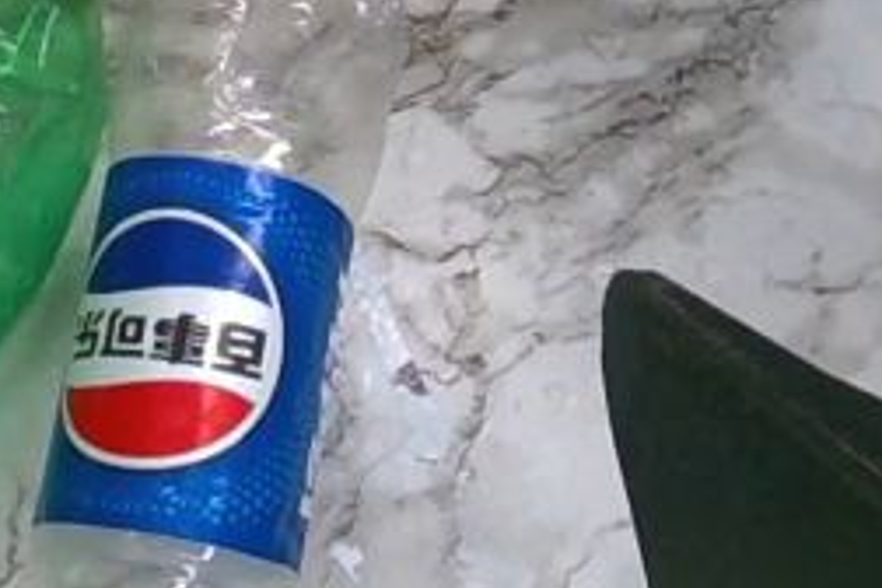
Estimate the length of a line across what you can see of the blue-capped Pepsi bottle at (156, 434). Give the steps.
True size ≈ 5.2 cm
Edge pixels: (59, 417), (314, 464)
Size in pixels = √((314 - 59)² + (464 - 417)²) = 259 px
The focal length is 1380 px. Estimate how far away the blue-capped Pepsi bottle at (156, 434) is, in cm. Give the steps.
Distance from the camera = focal length · true size / size in pixels = 1380 · 5.2 / 259 = 27.7 cm
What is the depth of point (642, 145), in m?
0.378
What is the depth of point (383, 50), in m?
0.350
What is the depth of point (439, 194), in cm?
35.9
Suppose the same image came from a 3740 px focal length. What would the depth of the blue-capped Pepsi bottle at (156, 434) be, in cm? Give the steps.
Distance from the camera = focal length · true size / size in pixels = 3740 · 5.2 / 259 = 75.1 cm
